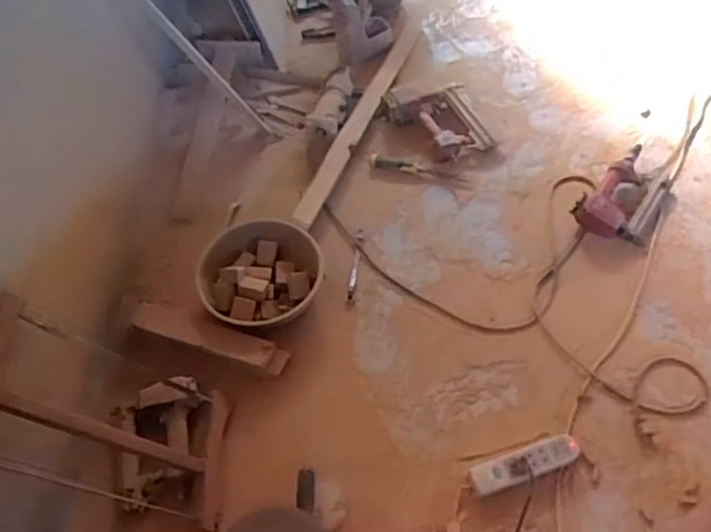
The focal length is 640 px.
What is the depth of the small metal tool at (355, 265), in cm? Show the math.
Opposite edges: (361, 229), (350, 301)
Actual span parallel to the image plane ≈ 17.0 cm
Span in the image = √((361 - 350)² + (301 - 229)²) = 73 px
Depth = focal length · actual span / span in the image = 640 · 17.0 / 73 = 149.0 cm
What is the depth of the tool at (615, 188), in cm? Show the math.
Opposite edges: (637, 143), (637, 244)
Actual span parallel to the image plane ≈ 23.7 cm
Span in the image = 244 - 143 = 101 px
Depth = focal length · actual span / span in the image = 640 · 23.7 / 101 = 150.2 cm
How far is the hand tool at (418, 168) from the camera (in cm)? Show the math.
Opposite edges: (369, 163), (467, 179)
Actual span parallel to the image plane ≈ 25.1 cm
Span in the image = √((467 - 369)² + (179 - 163)²) = 99 px
Depth = focal length · actual span / span in the image = 640 · 25.1 / 99 = 162.3 cm
